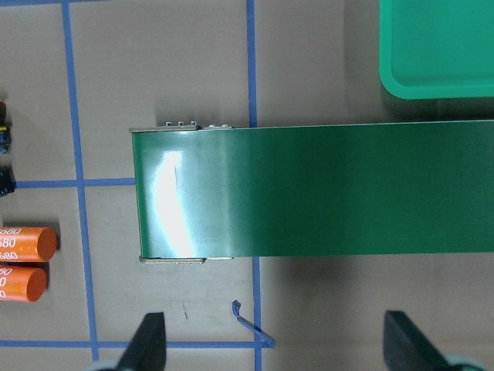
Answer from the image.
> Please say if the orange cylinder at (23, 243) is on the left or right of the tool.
Left.
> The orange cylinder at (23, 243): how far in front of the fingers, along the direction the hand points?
11.8 inches.
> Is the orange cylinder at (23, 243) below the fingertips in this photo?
No.
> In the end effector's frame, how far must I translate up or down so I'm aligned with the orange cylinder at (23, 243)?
Down by 1.9 inches.
